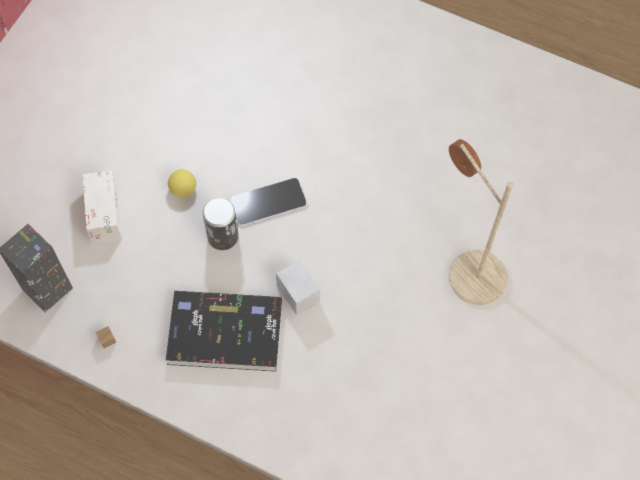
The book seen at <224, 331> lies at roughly 2.24 meters from the camera.
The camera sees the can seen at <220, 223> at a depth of 2.23 meters.
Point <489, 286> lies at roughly 2.30 meters from the camera.
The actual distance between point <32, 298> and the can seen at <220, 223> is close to 0.41 meters.
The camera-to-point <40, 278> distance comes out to 2.16 meters.
